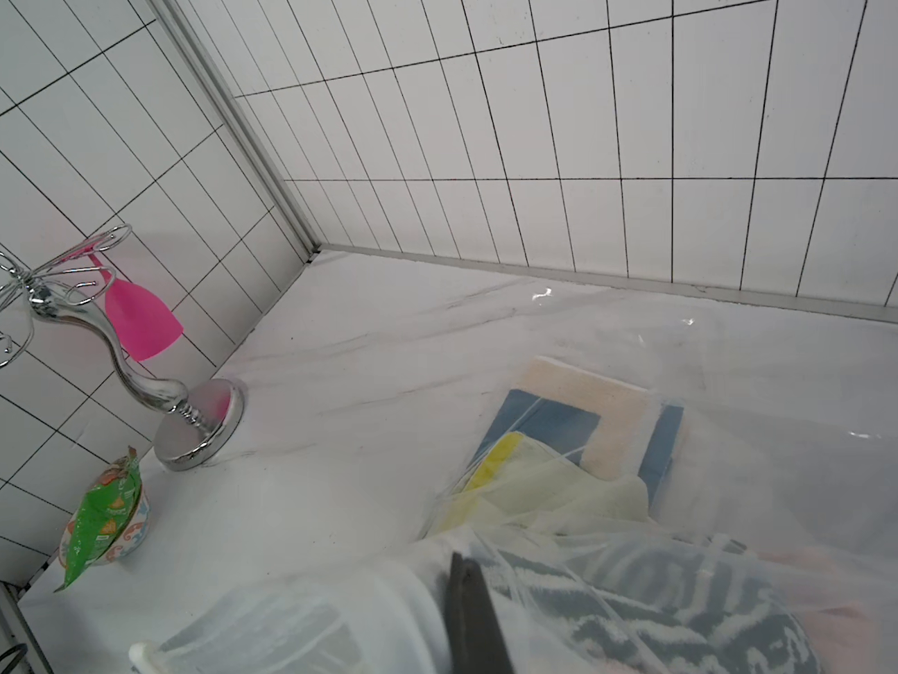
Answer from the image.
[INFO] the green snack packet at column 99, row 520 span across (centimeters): 5.8
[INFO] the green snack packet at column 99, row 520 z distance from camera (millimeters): 548
